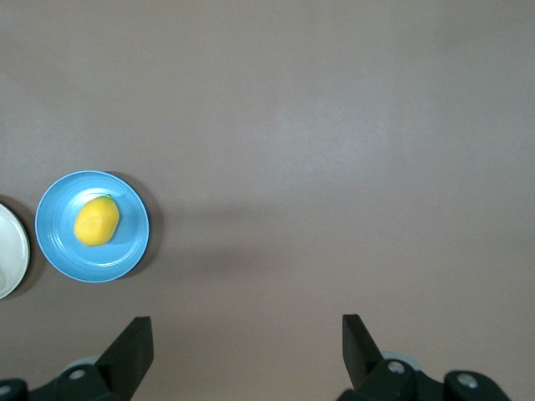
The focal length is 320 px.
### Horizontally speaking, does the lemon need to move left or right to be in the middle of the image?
right

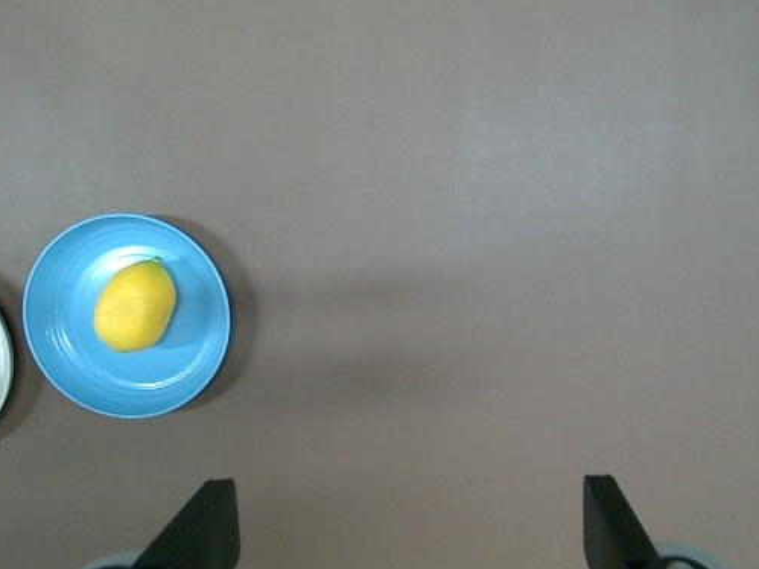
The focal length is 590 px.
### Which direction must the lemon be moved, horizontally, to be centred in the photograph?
right

